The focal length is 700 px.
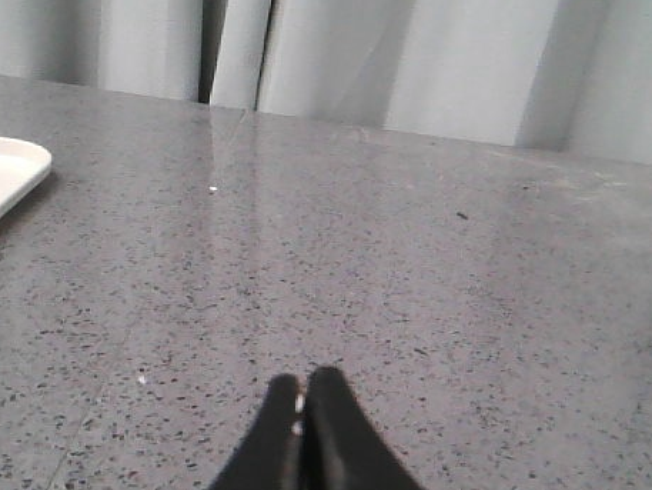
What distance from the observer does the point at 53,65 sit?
0.638 m

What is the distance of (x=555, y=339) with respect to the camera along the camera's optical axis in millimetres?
332

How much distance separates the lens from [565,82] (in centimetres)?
63.6

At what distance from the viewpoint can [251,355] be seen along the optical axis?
285 millimetres

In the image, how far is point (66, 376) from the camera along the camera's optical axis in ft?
0.837

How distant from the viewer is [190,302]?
315 millimetres

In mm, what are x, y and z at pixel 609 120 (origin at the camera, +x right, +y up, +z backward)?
(260, 114, -657)

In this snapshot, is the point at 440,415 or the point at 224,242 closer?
the point at 440,415

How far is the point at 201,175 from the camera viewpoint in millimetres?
460

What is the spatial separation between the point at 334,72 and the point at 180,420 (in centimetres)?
44.4

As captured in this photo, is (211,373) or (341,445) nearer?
(341,445)

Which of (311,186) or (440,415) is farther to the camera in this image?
(311,186)

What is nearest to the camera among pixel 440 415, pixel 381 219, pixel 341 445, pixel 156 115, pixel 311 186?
pixel 341 445

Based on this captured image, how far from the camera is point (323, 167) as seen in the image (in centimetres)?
50.9

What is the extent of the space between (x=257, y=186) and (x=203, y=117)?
15.0cm

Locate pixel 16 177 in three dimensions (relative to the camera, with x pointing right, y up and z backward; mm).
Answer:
(-180, 39, -403)

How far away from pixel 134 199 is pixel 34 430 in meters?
0.202

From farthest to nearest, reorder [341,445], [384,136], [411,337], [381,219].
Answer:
1. [384,136]
2. [381,219]
3. [411,337]
4. [341,445]

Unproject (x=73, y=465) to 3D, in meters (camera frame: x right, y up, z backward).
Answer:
(-0.079, -0.068, -0.219)

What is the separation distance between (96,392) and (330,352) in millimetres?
95

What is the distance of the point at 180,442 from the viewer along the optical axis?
0.768ft

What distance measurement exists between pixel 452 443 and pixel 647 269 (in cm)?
22.9

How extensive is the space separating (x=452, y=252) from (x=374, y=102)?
292 mm
